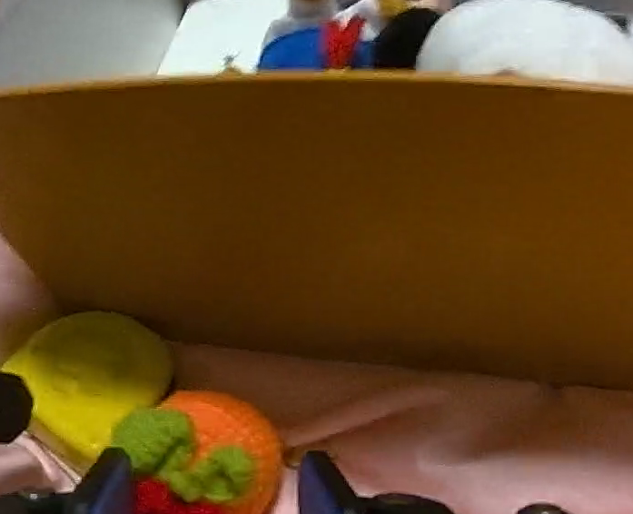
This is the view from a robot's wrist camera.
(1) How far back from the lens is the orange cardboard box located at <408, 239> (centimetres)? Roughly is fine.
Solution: ~15cm
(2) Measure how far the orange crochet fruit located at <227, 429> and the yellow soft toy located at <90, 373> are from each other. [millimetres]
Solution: ~56mm
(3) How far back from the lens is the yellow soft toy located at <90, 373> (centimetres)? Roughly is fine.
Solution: ~20cm
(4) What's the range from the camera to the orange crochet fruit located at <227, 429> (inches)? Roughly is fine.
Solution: ~7in
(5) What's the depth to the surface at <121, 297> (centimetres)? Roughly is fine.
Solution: ~21cm
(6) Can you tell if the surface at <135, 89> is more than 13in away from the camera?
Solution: nope
